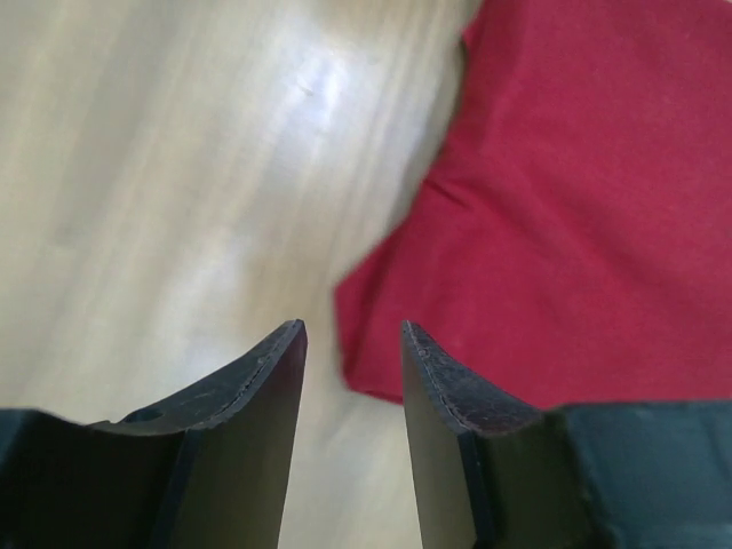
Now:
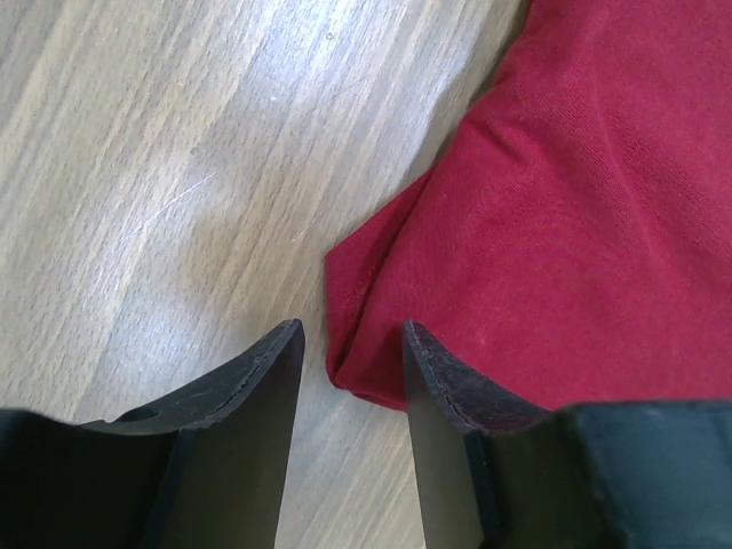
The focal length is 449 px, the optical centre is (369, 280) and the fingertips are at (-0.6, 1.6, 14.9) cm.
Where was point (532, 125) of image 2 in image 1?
[470, 182]
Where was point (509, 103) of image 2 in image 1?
[451, 168]
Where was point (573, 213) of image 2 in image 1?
[515, 240]
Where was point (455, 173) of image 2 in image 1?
[420, 220]
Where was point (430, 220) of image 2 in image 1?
[407, 255]
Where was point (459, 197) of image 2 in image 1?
[425, 237]
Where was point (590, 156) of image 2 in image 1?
[518, 199]
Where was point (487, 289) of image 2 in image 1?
[457, 303]
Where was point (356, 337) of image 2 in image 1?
[360, 350]
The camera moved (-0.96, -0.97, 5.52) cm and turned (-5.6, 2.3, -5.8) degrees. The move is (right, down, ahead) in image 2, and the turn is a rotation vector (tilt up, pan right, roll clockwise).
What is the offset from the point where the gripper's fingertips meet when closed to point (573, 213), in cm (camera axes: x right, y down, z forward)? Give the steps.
Match in image 1: (515, 240)
Lens distortion: small
Corrected for the turn = (515, 240) rotated by (5.6, -2.3, 5.8) degrees = (502, 210)
Shift in x = 502 − 573 = -71 px
Pixels from centre = 502 − 369 = 133 px
Depth = (focal length × move right − pixels from centre × move ahead) ÷ shift = (449 × (-0.96) − 133 × 5.52) ÷ (-71) = (-431.04 − 734.16) ÷ (-71) = -1165.2 ÷ (-71) = 16.4 cm
Right of the camera = (x − centre x) × depth ÷ focal length = (573 − 369) × 16.4 ÷ 449 = 7.5 cm
Down from the camera = (y − centre y) × depth ÷ focal length = (213 − 280) × 16.4 ÷ 449 = -2.4 cm
Offset = (right, down, depth) − fingertips = (7.5, -2.4, 16.4) − (-0.6, 1.6, 14.9) = (8.1, -4.0, 1.5) cm
Between the fingers? no
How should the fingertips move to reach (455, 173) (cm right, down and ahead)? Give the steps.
Match in image 1: (420, 220)
Lens distortion: small
Corrected for the turn = (420, 220) rotated by (5.6, -2.3, 5.8) degrees = (411, 180)
Shift in x = 411 − 455 = -44 px
Pixels from centre = 411 − 369 = 42 px
Depth = (focal length × move right − pixels from centre × move ahead) ÷ shift = (449 × (-0.96) − 42 × 5.52) ÷ (-44) = (-431.04 − 231.84) ÷ (-44) = -662.88 ÷ (-44) = 15.1 cm
Right of the camera = (x − centre x) × depth ÷ focal length = (455 − 369) × 15.1 ÷ 449 = 2.9 cm
Down from the camera = (y − centre y) × depth ÷ focal length = (173 − 280) × 15.1 ÷ 449 = -3.6 cm
Offset = (right, down, depth) − fingertips = (2.9, -3.6, 15.1) − (-0.6, 1.6, 14.9) = (3.5, -5.2, 0.2) cm
Between the fingers? no
